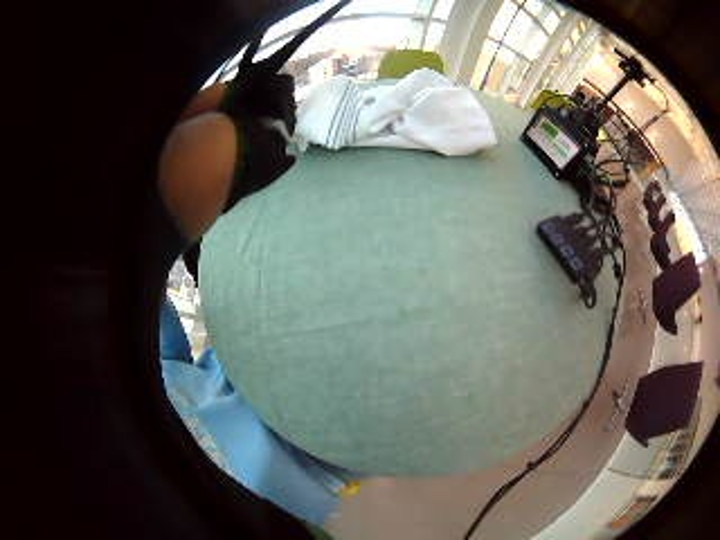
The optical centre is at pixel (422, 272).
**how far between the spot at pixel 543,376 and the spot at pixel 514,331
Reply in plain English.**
Measured in 3D, the distance from the spot at pixel 543,376 to the spot at pixel 514,331 is 0.072 m.

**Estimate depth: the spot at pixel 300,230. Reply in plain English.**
From where the picture was taken, the spot at pixel 300,230 is about 0.168 m away.

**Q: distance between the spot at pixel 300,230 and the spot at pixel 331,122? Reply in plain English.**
Straight-line distance, the spot at pixel 300,230 to the spot at pixel 331,122: 0.161 m.

